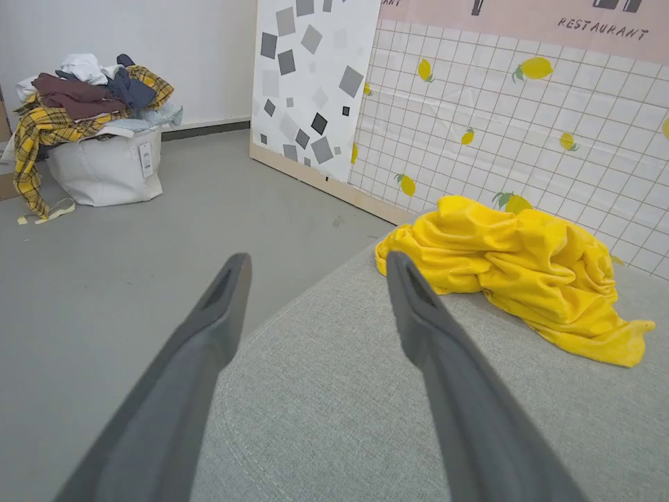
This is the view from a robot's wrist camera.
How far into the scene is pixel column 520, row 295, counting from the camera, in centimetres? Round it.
about 31 cm
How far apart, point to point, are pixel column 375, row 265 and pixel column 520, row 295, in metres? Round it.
about 0.15 m
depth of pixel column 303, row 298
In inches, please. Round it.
about 14 in
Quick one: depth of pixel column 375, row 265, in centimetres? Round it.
about 40 cm
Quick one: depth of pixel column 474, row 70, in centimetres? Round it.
about 91 cm
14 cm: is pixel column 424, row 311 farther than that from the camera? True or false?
false
